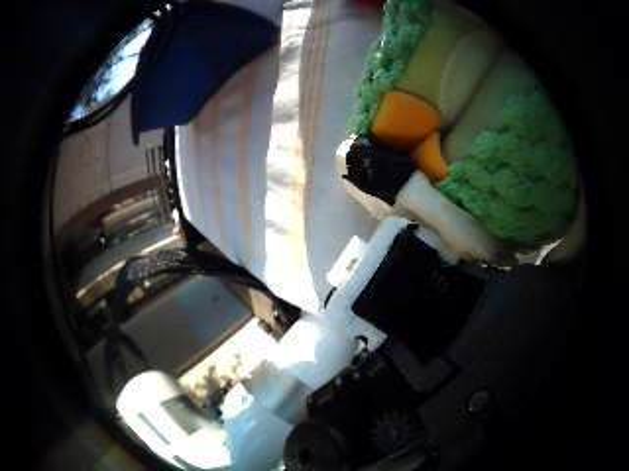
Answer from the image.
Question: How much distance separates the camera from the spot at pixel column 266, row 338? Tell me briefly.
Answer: Estimated at 2524 millimeters.

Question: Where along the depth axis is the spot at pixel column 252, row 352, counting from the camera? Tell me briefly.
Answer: I'd say 2239 millimeters.

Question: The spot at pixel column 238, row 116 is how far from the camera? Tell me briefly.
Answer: 101 millimeters or so.

